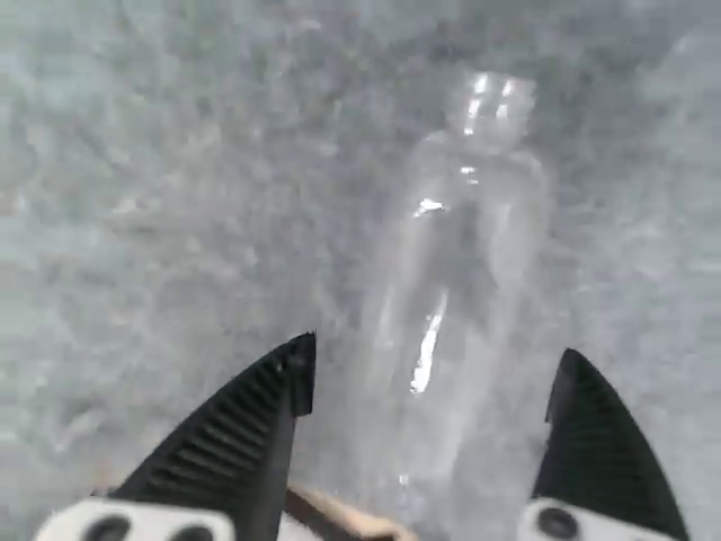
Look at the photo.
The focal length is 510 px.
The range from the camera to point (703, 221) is 0.16 meters.
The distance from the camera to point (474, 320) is 0.17 meters.
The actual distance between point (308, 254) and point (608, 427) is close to 0.10 meters.
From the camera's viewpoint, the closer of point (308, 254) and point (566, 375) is point (566, 375).
